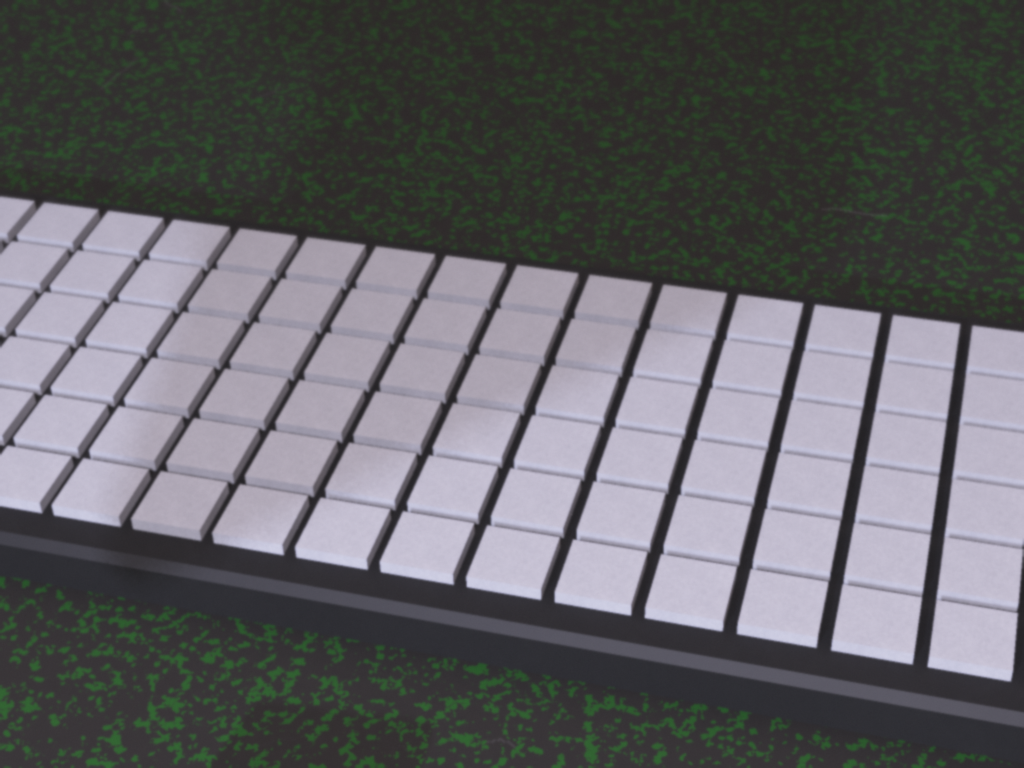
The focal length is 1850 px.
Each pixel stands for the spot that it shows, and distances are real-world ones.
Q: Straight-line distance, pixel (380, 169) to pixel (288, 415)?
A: 134 mm
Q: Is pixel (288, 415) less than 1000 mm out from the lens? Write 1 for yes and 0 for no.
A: 1
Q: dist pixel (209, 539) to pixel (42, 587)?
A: 42 mm
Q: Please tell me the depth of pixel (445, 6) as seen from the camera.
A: 621 mm
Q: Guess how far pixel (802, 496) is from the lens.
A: 402 mm
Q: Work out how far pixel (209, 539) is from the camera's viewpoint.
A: 401 mm
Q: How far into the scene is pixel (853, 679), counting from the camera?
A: 364 mm
